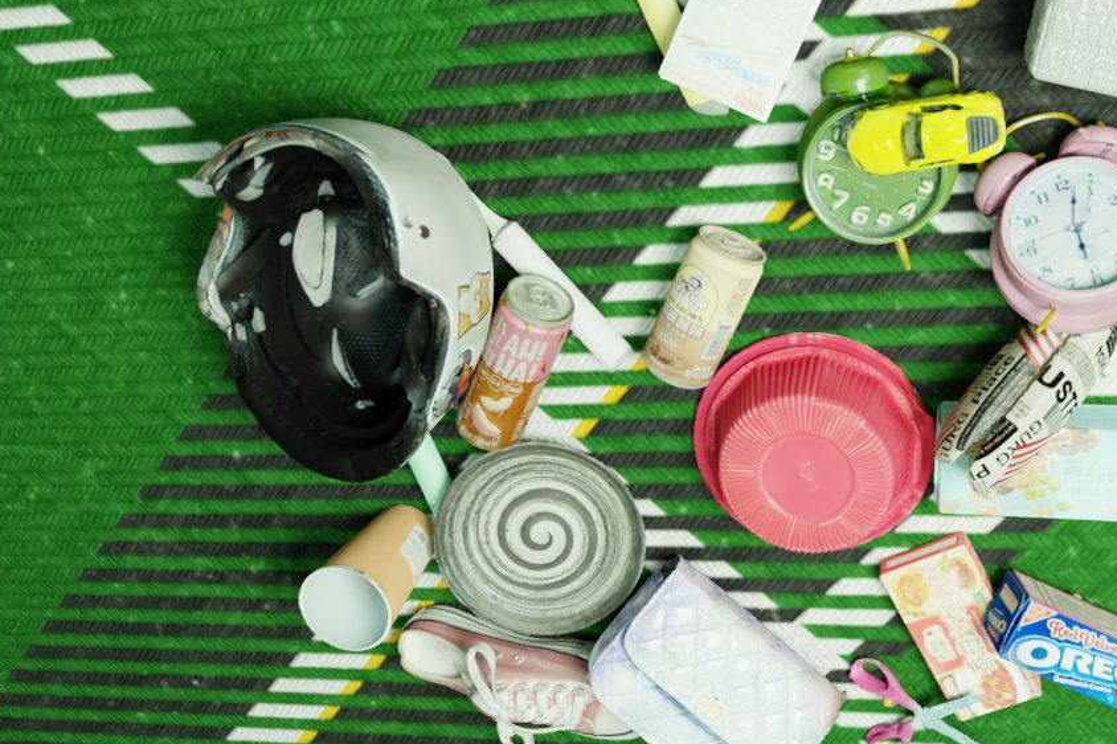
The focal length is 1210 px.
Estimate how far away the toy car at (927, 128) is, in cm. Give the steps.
Edge pixels: (846, 144), (1006, 122)
Real size across the line of sight ≈ 10.7 cm
Size in the image = √((1006 − 846)² + (144 − 122)²) = 162 px
Distance = focal length × real size / size in the image = 1210 × 10.7 / 162 = 79.9 cm
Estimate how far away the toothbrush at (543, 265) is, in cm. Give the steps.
Edge pixels: (472, 196), (629, 368)
Real size across the line of sight ≈ 18.3 cm
Size in the image = √((629 − 472)² + (368 − 196)²) = 233 px
Distance = focal length × real size / size in the image = 1210 × 18.3 / 233 = 95.0 cm
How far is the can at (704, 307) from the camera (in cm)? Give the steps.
Edge pixels: (738, 232), (668, 384)
Real size across the line of sight ≈ 12.7 cm
Size in the image = √((738 − 668)² + (384 − 232)²) = 167 px
Distance = focal length × real size / size in the image = 1210 × 12.7 / 167 = 92.0 cm
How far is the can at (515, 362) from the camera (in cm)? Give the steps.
Edge pixels: (547, 278), (483, 450)
Real size across the line of sight ≈ 14.4 cm
Size in the image = √((547 − 483)² + (450 − 278)²) = 184 px
Distance = focal length × real size / size in the image = 1210 × 14.4 / 184 = 94.7 cm
